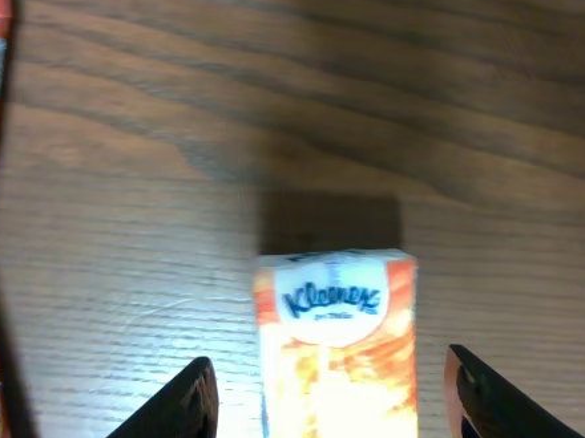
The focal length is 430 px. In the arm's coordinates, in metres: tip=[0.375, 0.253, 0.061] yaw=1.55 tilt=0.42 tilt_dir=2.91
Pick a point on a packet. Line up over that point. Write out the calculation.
Packet: at (333, 295)
Where the gripper would land: (310, 352)
Error right in the picture ≈ 0.007 m
Error up in the picture ≈ 0.017 m
Picture right, in the arm's axes = (cos(yaw), sin(yaw)) = (cos(1.55), sin(1.55)) = (0.021, 1.000)
Picture up, in the arm's axes = (-sin(yaw), cos(yaw)) = (-1.000, 0.021)
Move = error right × picture right + error up × picture up = 0.007 × (0.021, 1.000) + 0.017 × (-1.000, 0.021) = (-0.017, 0.007) m
Goal = tip + move = (0.375, 0.253) + (-0.017, 0.007) = (0.358, 0.260) m
Distance to move = √((-0.017)² + 0.007²) = 0.018 m
Lined up to begin with (within 0.02 m)? 0.018 < 0.02, so yes
